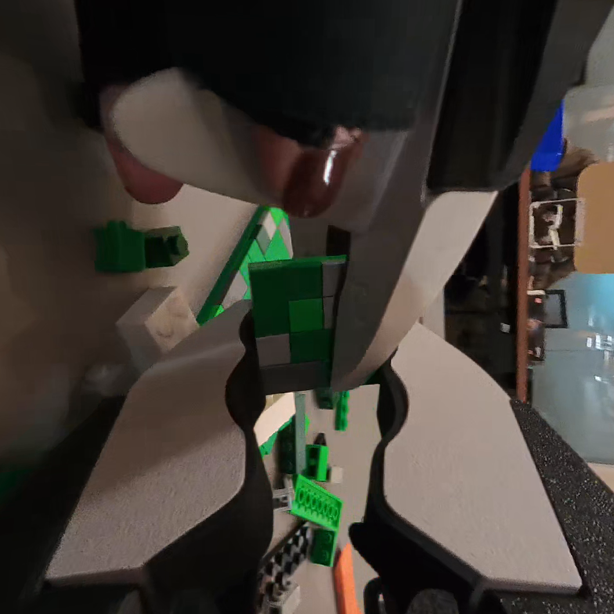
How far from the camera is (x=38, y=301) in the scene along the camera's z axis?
0.318ft

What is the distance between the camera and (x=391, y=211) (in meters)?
0.083

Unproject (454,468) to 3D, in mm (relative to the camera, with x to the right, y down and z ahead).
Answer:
(25, 27, 75)

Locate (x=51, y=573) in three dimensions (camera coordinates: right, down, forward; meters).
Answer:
(-0.034, 0.036, 0.060)

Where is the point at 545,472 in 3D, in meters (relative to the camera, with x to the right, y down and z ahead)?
(0.040, 0.028, 0.074)

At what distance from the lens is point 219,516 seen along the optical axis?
67 mm

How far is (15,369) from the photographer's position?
92 mm

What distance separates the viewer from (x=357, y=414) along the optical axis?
287 mm

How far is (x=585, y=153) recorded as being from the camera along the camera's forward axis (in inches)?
79.77

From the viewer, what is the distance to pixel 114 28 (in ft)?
0.296

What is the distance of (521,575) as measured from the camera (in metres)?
0.059

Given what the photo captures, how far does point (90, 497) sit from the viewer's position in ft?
0.231
